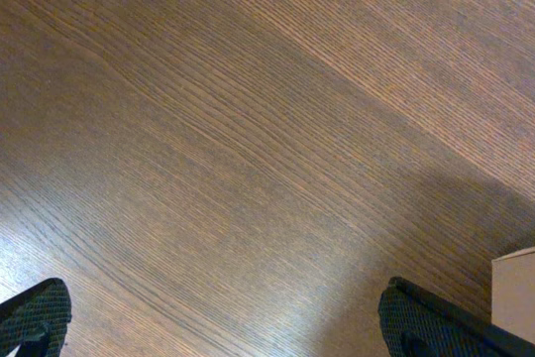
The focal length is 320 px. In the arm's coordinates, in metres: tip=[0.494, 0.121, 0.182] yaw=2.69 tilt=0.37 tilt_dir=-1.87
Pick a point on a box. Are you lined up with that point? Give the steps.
Box: pixel (519, 269)
Where the gripper would land: (243, 196)
Gap right in the image ≈ 0.209 m
Gap up in the image ≈ -0.045 m
Image right, in the arm's axes = (cos(yaw), sin(yaw)) = (cos(2.69), sin(2.69)) = (-0.900, 0.436)
Image up, in the arm's axes = (-sin(yaw), cos(yaw)) = (-0.436, -0.900)
Move = gap right × image right + gap up × image up = 0.209 × (-0.900, 0.436) + (-0.045) × (-0.436, -0.900) = (-0.168, 0.132) m
Goal = tip + move = (0.494, 0.121) + (-0.168, 0.132) = (0.326, 0.253) m
Length of the move = √((-0.168)² + 0.132²) = 0.214 m
Lined up (within 0.02 m)? 0.214 ≥ 0.02, so no
